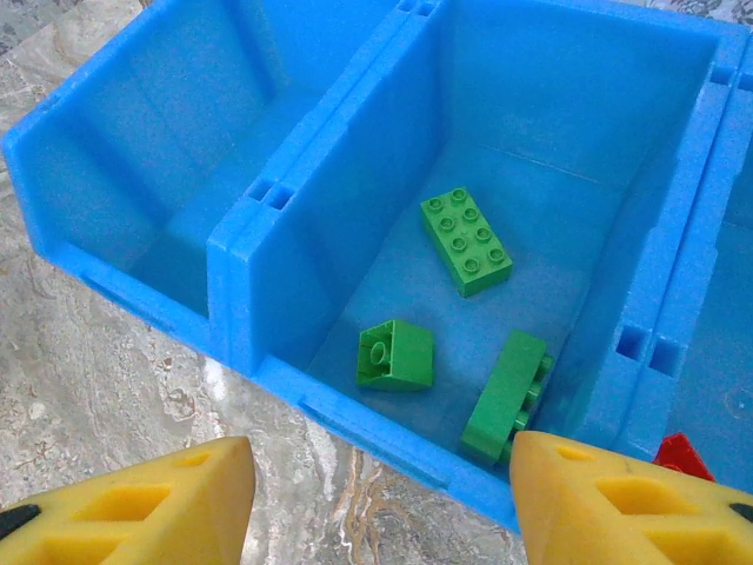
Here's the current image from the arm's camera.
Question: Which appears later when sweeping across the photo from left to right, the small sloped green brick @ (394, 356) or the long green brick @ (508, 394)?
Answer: the long green brick

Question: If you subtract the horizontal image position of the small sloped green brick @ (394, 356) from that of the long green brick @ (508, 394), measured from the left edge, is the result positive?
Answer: yes

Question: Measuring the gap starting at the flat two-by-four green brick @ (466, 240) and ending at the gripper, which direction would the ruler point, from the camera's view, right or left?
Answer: left

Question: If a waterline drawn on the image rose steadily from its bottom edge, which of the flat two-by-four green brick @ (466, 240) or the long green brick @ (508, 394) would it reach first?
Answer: the long green brick

